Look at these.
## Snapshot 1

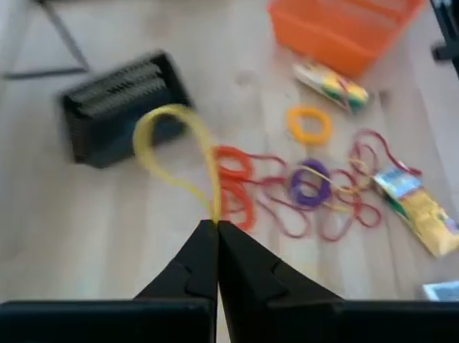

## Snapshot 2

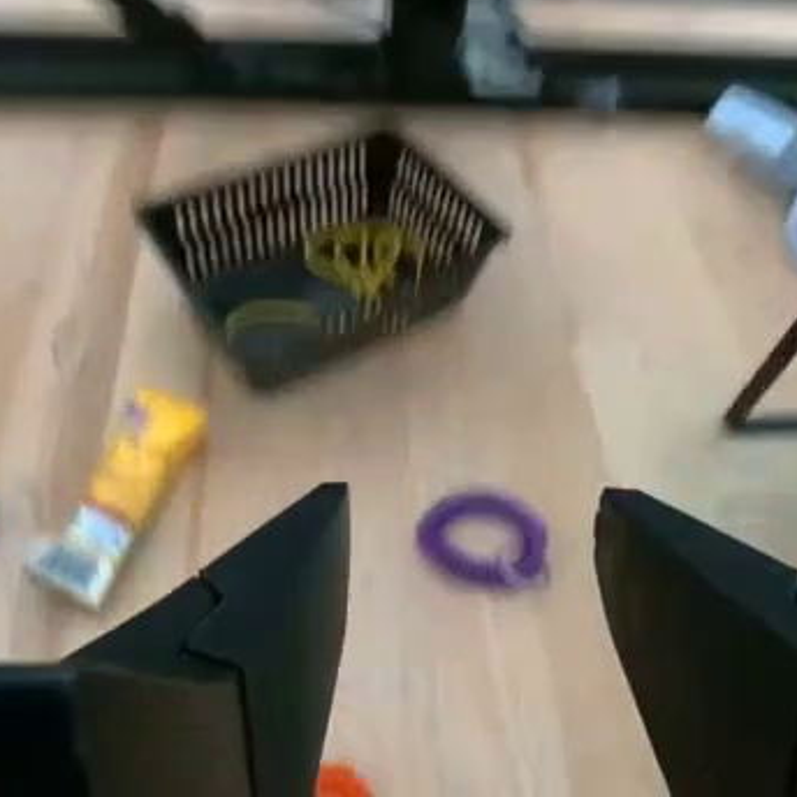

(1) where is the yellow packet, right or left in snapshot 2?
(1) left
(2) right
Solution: 1
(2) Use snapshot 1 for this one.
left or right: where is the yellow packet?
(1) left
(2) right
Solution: 2
